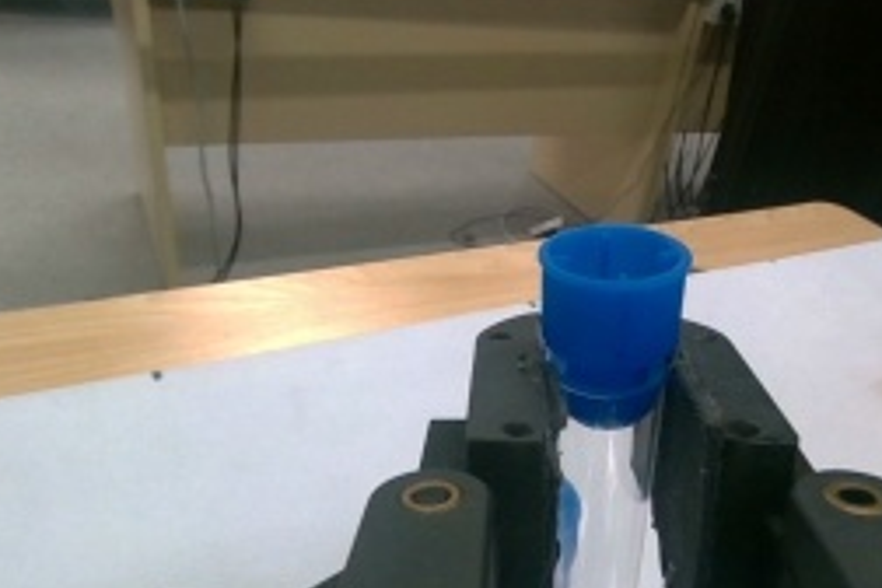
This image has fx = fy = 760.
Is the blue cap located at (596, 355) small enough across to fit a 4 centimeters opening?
Yes.

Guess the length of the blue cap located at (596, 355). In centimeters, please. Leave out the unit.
2.7

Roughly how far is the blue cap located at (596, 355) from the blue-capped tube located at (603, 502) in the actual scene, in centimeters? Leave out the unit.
2.0

